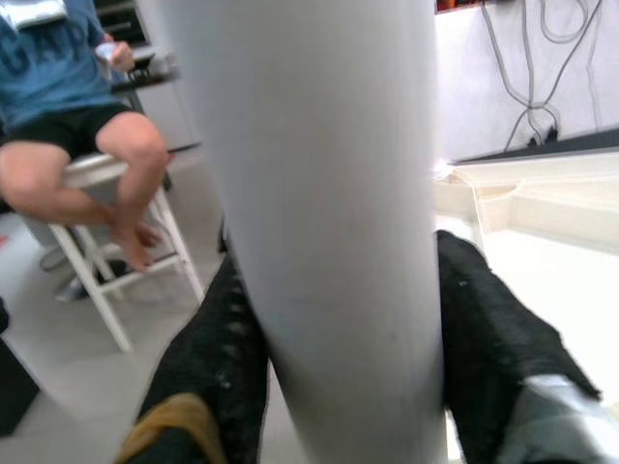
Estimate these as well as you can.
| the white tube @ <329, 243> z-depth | 5cm |
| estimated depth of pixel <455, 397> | 7cm |
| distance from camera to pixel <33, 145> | 93cm |
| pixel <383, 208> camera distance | 5cm |
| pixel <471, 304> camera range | 6cm |
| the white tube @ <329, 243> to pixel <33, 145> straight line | 112cm |
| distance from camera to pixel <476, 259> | 7cm |
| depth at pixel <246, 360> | 6cm |
